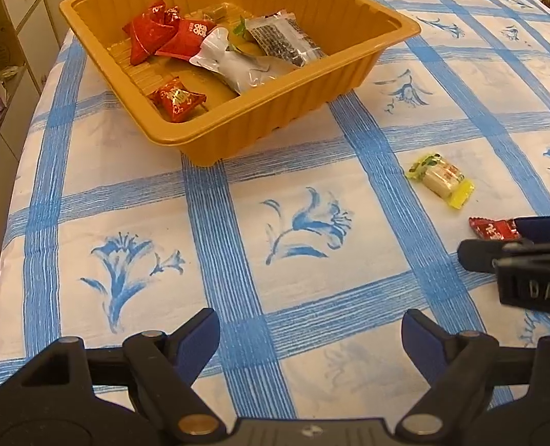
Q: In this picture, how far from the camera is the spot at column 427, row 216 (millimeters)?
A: 236 millimeters
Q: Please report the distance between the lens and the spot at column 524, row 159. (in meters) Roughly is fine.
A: 0.27 meters
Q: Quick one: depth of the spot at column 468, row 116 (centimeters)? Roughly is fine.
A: 29 centimeters
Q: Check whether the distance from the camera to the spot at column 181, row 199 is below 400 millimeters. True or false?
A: true
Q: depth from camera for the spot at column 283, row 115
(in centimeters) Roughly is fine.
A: 26 centimeters
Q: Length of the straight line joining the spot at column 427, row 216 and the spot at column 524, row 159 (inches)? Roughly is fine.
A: 5 inches
